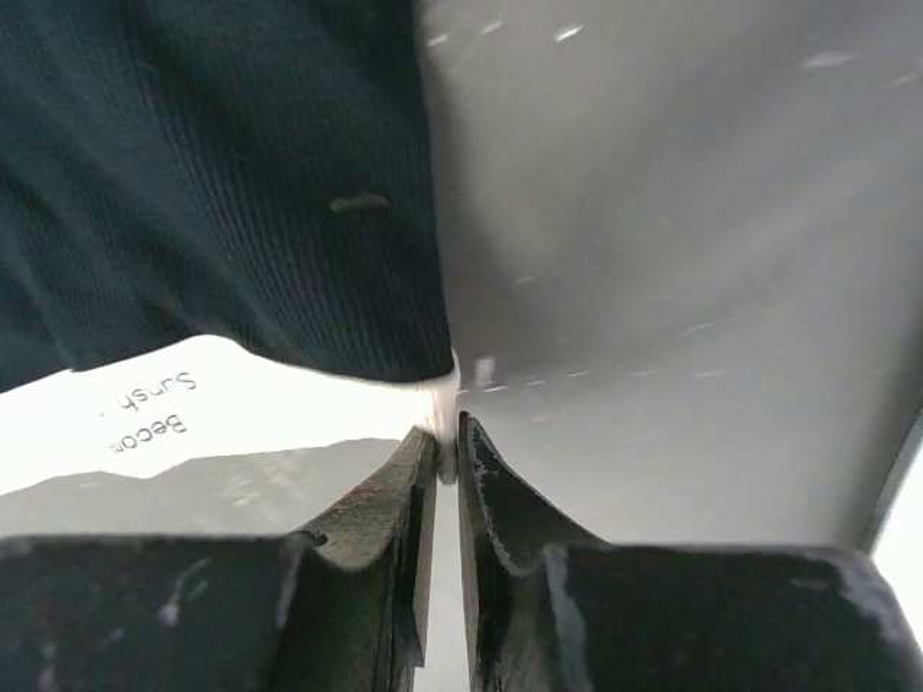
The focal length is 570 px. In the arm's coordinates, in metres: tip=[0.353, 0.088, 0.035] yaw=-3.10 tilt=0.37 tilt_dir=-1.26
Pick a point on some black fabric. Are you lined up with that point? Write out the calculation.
Black fabric: at (217, 159)
Spot straight below the gripper: (447, 426)
Gap right in the picture ≈ -0.053 m
Gap up in the picture ≈ 0.065 m
Picture right, in the arm's axes = (cos(yaw), sin(yaw)) = (cos(-3.10), sin(-3.10)) = (-0.999, -0.042)
Picture up, in the arm's axes = (-sin(yaw), cos(yaw)) = (0.042, -0.999)
Move = gap right · picture right + gap up · picture up = -0.053 · (-0.999, -0.042) + 0.065 · (0.042, -0.999) = (0.056, -0.063) m
Target = tip + move = (0.353, 0.088) + (0.056, -0.063) = (0.409, 0.025) m
Length of the move = √(0.056² + (-0.063)²) = 0.084 m
Lined up (within 0.02 m)? 0.084 ≥ 0.02, so no
